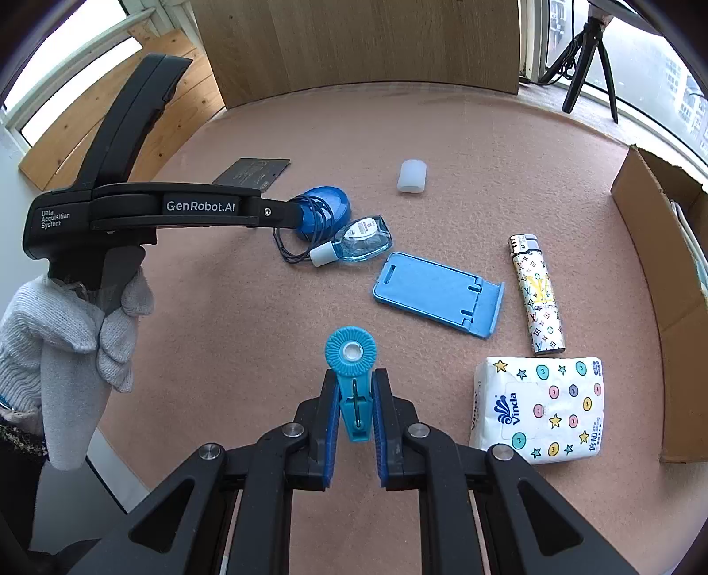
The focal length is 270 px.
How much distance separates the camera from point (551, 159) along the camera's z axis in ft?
0.626

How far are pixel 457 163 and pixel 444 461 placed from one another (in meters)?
0.232

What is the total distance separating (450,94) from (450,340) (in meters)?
0.330

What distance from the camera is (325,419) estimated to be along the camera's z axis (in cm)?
8.2

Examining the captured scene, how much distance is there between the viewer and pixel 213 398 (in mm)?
167

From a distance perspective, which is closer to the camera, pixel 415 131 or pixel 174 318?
pixel 174 318

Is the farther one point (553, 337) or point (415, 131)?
point (415, 131)

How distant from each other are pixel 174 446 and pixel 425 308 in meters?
0.210

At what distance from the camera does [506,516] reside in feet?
0.137

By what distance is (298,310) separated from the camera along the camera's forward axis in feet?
0.590

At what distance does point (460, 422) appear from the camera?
131 millimetres

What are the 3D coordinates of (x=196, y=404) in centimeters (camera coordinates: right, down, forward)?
(-11.6, 7.1, 16.7)

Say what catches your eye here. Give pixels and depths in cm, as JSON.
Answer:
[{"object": "blue clip", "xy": [353, 385], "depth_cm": 10.7}]

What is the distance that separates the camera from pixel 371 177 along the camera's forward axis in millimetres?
218

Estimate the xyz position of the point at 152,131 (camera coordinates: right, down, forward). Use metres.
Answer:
(-0.384, -0.334, 0.327)

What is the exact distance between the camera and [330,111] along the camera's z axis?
0.965 ft

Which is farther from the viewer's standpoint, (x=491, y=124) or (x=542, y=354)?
(x=491, y=124)

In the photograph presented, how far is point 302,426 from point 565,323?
0.535 ft
